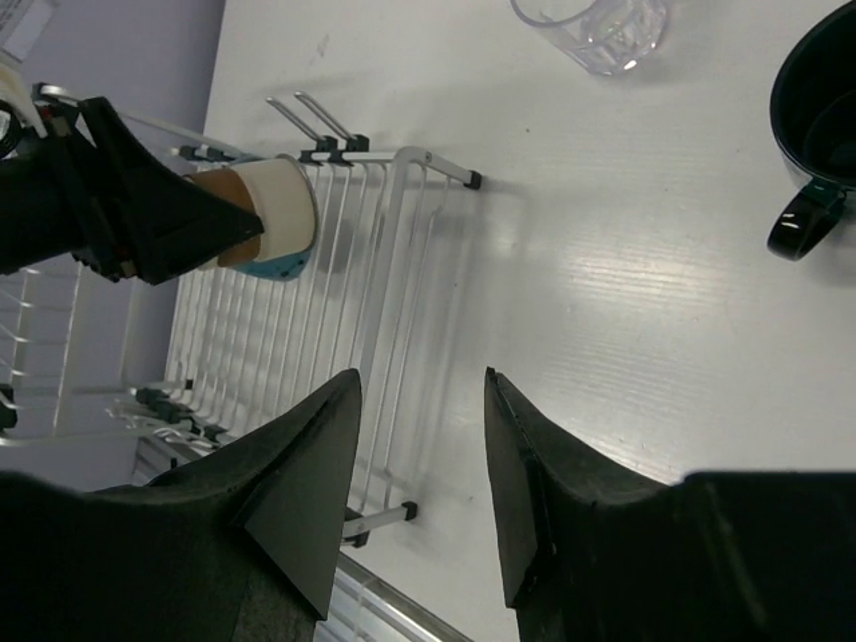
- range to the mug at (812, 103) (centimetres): 28.1
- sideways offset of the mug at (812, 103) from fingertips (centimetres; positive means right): 20.6
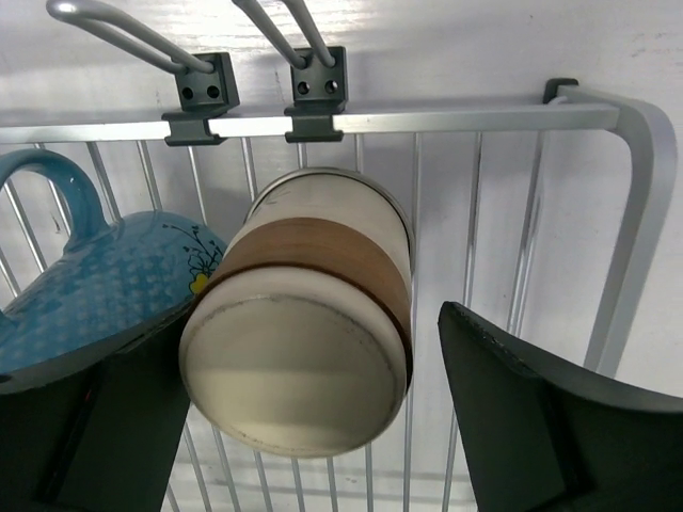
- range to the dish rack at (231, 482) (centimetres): 35.0
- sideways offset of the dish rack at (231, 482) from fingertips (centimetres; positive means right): -8.6
